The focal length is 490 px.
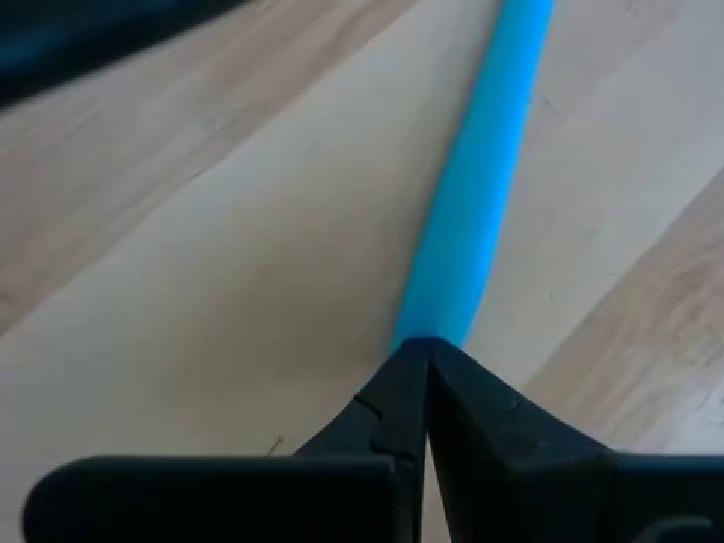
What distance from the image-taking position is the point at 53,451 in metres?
0.10

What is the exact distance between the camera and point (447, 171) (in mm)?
112

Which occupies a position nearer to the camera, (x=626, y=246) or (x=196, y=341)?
(x=196, y=341)

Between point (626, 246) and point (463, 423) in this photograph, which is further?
point (626, 246)

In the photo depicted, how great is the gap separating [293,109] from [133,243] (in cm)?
4.3

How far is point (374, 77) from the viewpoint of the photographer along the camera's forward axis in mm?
109

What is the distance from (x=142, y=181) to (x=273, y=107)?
1.20 inches

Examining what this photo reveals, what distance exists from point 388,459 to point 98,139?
8.9cm

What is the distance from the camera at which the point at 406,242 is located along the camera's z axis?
11.3 centimetres

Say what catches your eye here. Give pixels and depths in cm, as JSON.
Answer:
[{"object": "handle", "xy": [475, 166], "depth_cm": 11.0}]

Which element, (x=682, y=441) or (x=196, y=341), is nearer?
(x=196, y=341)

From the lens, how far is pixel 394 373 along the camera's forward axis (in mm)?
84

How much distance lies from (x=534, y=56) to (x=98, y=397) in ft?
0.40

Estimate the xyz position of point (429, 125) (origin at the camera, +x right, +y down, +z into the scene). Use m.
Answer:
(0.016, -0.034, 0.112)

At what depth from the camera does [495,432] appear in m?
0.06

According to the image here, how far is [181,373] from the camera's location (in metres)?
0.10

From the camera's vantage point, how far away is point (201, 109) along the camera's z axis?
10.0 cm

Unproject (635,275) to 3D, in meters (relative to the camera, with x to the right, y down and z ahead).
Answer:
(0.074, 0.001, 0.129)
